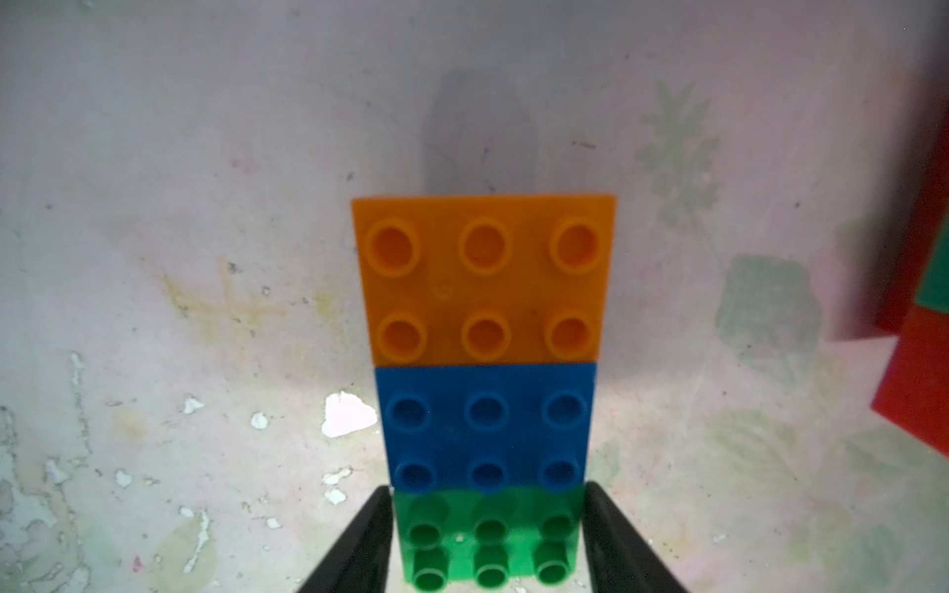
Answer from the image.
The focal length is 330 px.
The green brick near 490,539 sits 1.0 cm from the gripper's fingertips.
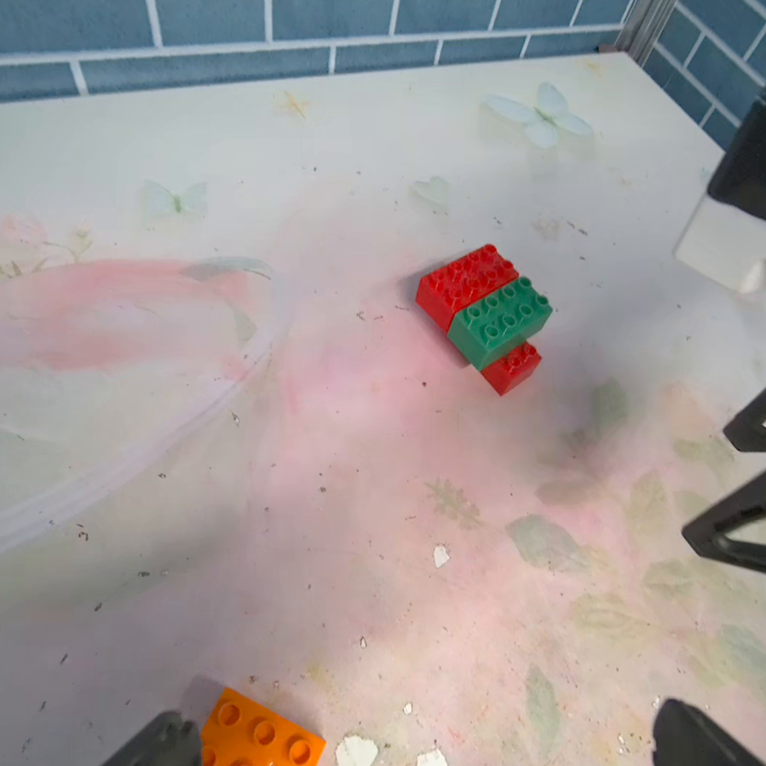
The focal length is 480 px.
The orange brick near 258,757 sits 13.5 cm from the gripper's fingertips.
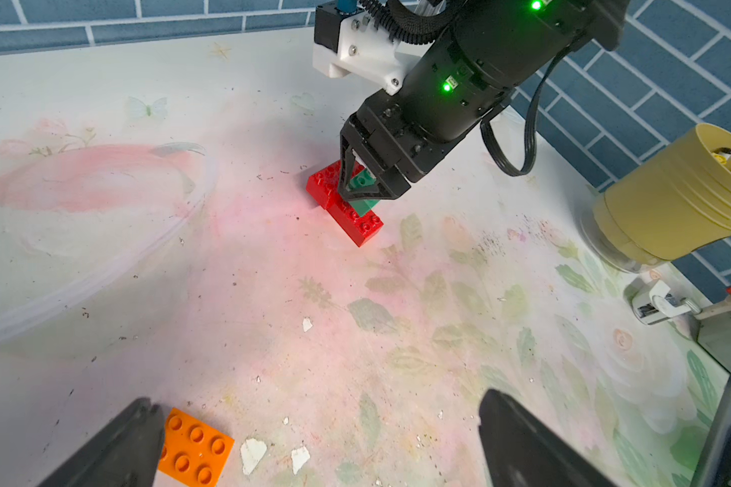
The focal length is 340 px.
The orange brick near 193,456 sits 17.7 cm from the gripper's fingertips.
